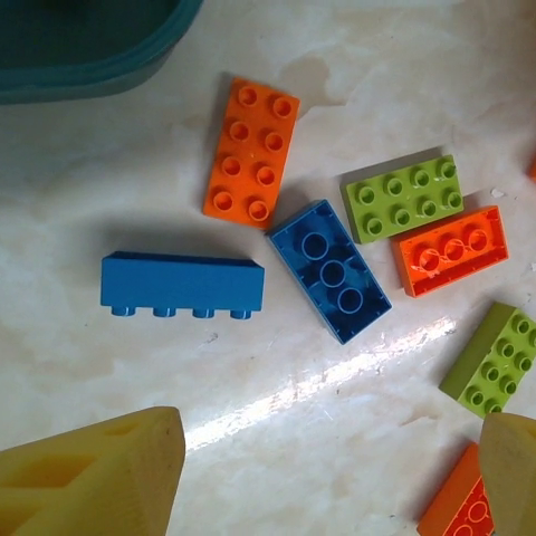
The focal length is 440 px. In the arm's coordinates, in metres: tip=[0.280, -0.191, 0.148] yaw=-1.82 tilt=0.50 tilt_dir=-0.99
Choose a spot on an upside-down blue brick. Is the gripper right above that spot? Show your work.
Upside-down blue brick: pixel (329, 271)
Where the gripper would land: (240, 317)
Gap right in the picture ≈ 0.040 m
Gap up in the picture ≈ 0.024 m
Picture right, in the arm's axes = (cos(yaw), sin(yaw)) = (cos(-1.82), sin(-1.82)) = (-0.247, -0.969)
Picture up, in the arm's axes = (-sin(yaw), cos(yaw)) = (0.969, -0.247)
Move = gap right · picture right + gap up · picture up = 0.040 · (-0.247, -0.969) + 0.024 · (0.969, -0.247) = (0.013, -0.045) m
Target = tip + move = (0.280, -0.191) + (0.013, -0.045) = (0.293, -0.236) m
Distance to move = √(0.013² + (-0.045)²) = 0.047 m
Lined up (within 0.02 m)? 0.047 ≥ 0.02, so no
